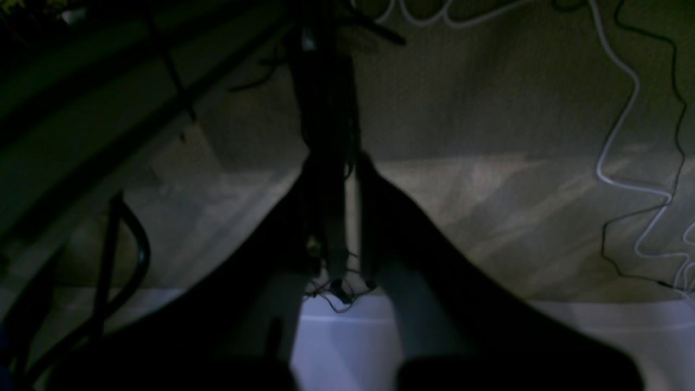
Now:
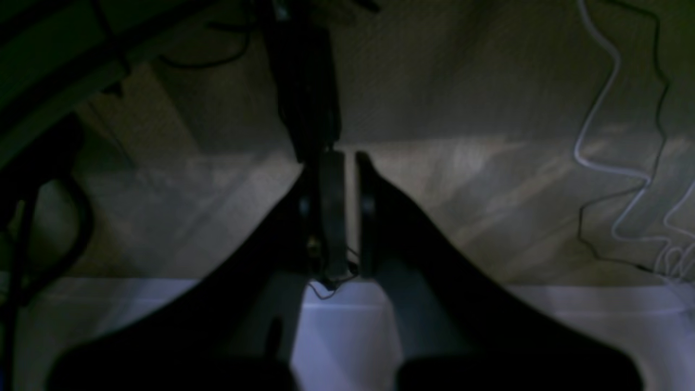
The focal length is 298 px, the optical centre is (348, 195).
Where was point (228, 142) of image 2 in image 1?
[250, 160]
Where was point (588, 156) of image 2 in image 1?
[611, 174]
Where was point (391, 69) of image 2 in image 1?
[412, 91]
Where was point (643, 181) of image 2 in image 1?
[664, 199]
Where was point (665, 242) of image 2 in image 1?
[685, 258]
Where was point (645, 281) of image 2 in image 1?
[666, 297]
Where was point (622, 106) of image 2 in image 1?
[644, 126]
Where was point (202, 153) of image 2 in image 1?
[225, 170]
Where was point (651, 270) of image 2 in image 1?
[671, 286]
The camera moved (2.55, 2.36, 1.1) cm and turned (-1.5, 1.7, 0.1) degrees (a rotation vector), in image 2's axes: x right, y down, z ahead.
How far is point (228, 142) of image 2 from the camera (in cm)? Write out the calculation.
Match in image 1: (250, 160)
Lens distortion: small
With the camera's turn undone = (250, 160) rotated by (1.5, -1.7, -0.1) degrees = (240, 152)
Parallax in x = 240 − 228 = 12 px
Pixels from centre = 240 − 348 = -108 px
Depth = (focal length × move right − pixels from centre × move ahead) / parallax = (298 × 2.55 − (-108) × 1.1) / 12 = (759.9 − (-118.8)) / 12 = 878.7 / 12 = 73.2 cm
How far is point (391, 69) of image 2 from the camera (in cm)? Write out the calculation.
Match in image 1: (412, 91)
Lens distortion: small
With the camera's turn undone = (412, 91) rotated by (1.5, -1.7, -0.1) degrees = (403, 83)
Parallax in y = 83 − 69 = 14 px
Pixels from centre = 83 − 195 = -112 px
Depth = (focal length × move down − pixels from centre × move ahead) / parallax = (298 × 2.36 − (-112) × 1.1) / 14 = (703.28 − (-123.2)) / 14 = 826.48 / 14 = 59.0 cm
